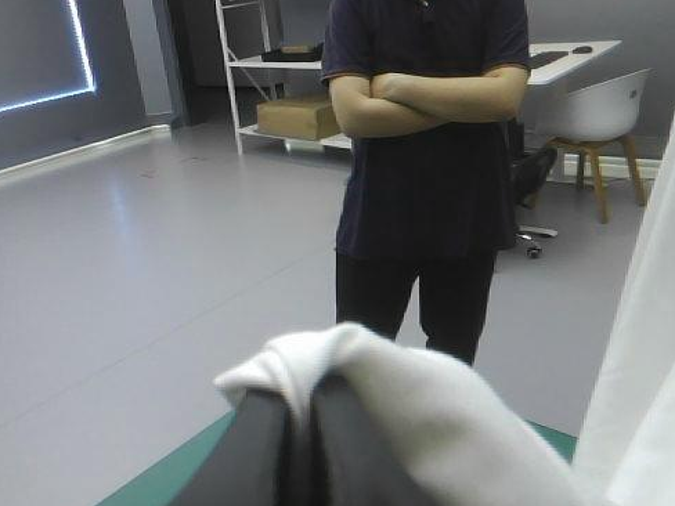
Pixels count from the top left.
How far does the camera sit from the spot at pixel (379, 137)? 131.7 cm
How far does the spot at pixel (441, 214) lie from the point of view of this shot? 137.0 cm
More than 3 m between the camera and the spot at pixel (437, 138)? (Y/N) N
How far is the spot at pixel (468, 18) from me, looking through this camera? 124.6 cm
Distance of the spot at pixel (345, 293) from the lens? 153.7 cm
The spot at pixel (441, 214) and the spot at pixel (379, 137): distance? 20.0 cm
